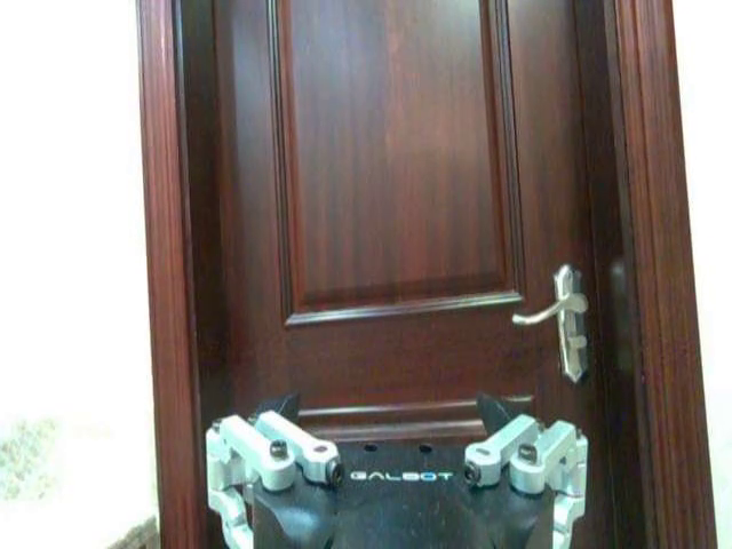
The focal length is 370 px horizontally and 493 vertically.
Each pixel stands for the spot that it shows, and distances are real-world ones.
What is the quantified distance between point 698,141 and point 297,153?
637 mm

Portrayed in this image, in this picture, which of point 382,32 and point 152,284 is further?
point 382,32

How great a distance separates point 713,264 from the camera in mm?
520

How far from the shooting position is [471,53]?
26.41 inches

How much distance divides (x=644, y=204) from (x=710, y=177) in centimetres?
9.4

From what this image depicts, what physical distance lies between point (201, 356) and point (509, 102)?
0.640m

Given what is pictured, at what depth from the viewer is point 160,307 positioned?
2.075 ft

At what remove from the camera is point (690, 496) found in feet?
1.666

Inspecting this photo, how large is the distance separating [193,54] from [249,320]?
0.387 m

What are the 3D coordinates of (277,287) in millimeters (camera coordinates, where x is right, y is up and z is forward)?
(-183, -13, 725)

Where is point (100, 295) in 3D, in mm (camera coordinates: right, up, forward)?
(-529, -25, 721)

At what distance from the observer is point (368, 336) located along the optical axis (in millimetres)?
697

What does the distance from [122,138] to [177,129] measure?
158 millimetres

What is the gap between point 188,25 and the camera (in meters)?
0.675

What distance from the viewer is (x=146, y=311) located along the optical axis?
0.704 meters

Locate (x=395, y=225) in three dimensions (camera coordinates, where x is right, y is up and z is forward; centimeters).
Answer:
(4.4, 7.3, 69.2)

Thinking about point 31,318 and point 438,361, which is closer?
point 438,361

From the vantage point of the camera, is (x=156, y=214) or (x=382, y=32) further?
(x=382, y=32)

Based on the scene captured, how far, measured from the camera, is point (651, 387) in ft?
1.715

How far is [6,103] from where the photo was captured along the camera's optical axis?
2.455 feet

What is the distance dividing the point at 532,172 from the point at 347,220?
0.338m
